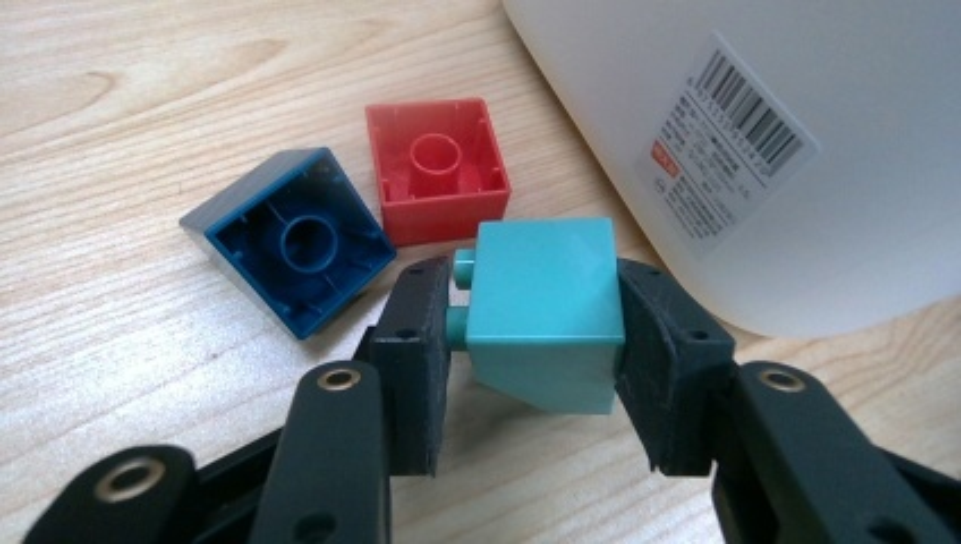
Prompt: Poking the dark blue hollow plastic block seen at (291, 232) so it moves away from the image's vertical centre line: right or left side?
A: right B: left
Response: A

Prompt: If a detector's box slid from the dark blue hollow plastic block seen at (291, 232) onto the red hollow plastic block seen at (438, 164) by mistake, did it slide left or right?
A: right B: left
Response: A

